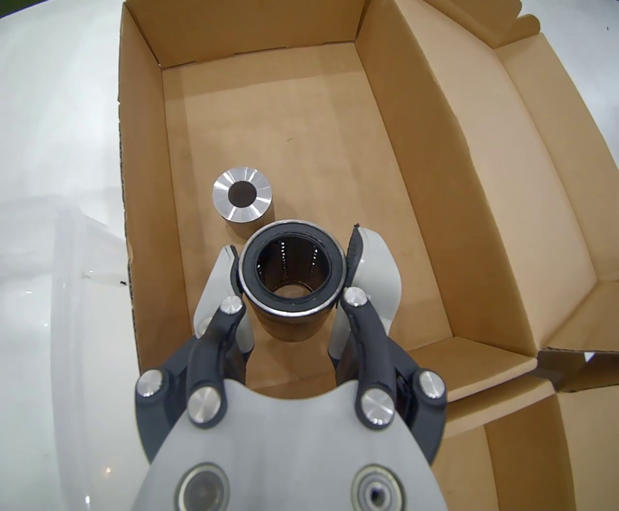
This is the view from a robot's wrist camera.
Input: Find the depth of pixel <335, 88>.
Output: 22.0 centimetres.
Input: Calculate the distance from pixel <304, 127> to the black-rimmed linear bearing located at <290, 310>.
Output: 17.6 centimetres.
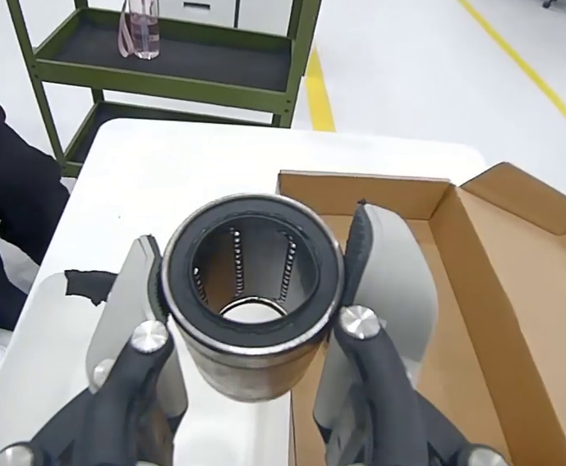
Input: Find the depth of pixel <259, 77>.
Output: 105.0 centimetres.
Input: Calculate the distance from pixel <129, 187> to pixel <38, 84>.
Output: 66.8 centimetres.
